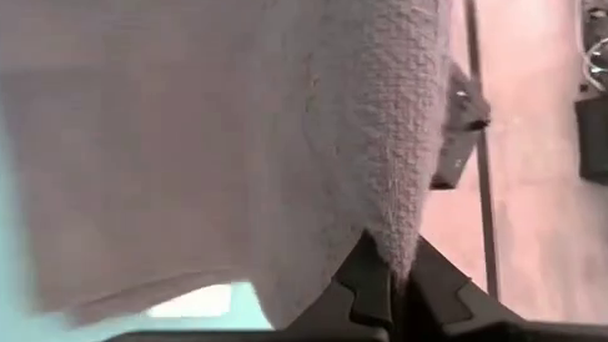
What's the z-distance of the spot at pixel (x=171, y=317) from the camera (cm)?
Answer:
31.5 centimetres
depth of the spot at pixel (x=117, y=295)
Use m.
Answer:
0.301 metres
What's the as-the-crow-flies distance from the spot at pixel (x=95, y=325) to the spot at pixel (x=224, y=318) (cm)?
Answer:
9.0 centimetres
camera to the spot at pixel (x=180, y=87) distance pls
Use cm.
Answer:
32.9 centimetres
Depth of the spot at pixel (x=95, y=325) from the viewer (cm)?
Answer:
29.3 centimetres
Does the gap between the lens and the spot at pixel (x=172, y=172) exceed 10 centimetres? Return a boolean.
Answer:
true
